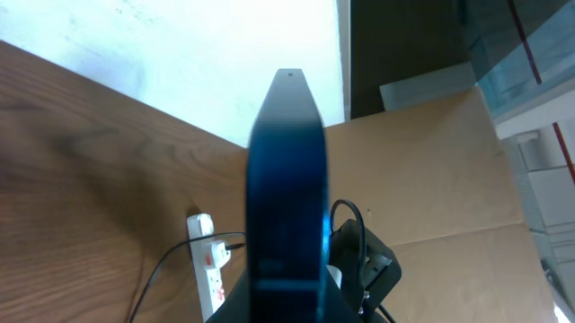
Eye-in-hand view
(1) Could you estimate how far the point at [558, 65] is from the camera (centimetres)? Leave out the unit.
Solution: 240.8
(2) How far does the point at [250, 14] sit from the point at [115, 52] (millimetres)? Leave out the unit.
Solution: 178
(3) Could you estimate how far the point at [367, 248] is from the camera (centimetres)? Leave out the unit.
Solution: 26.6
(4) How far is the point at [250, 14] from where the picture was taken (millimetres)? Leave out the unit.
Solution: 352
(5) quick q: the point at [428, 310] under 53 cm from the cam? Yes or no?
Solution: No.
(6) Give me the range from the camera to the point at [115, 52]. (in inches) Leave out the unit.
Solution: 14.4
